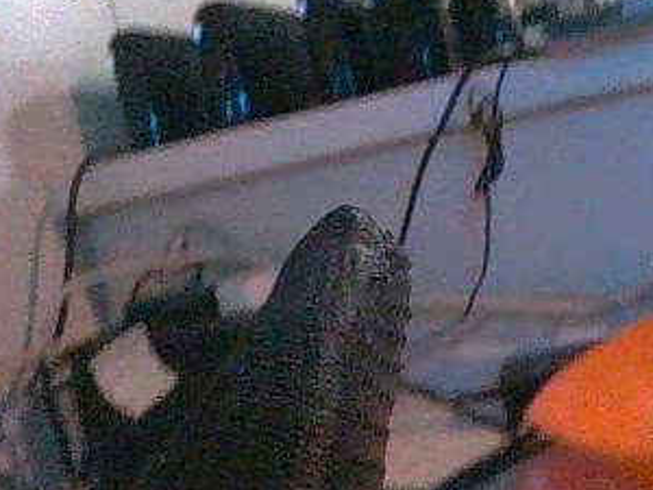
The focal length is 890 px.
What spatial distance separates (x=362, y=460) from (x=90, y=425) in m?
0.557

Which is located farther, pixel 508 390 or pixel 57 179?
pixel 57 179

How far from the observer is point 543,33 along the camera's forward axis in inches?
21.01

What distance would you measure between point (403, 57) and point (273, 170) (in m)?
0.134

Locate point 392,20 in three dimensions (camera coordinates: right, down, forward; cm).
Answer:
(5.2, -17.6, 68.3)

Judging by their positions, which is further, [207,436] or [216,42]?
[216,42]

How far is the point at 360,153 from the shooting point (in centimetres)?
65.0

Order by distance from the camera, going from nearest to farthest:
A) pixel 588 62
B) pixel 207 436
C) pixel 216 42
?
pixel 207 436 → pixel 588 62 → pixel 216 42

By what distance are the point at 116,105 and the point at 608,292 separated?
49.0 centimetres

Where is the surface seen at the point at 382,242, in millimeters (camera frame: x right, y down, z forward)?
(6, 0, 98)

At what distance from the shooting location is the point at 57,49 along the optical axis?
0.792m

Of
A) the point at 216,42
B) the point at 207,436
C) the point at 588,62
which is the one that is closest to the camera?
the point at 207,436

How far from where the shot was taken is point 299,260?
9.3cm

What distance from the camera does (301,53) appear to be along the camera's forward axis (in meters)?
0.747

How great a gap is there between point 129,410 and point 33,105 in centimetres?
29.7

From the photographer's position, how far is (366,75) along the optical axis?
0.706 metres

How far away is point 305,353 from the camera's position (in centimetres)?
7.6

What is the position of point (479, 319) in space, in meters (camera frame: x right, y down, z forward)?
(0.112, 0.054, 0.632)

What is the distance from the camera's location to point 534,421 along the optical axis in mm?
408

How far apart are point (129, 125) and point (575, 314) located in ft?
1.348

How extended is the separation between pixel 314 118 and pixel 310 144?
20 millimetres

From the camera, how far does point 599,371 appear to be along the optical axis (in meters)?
0.473
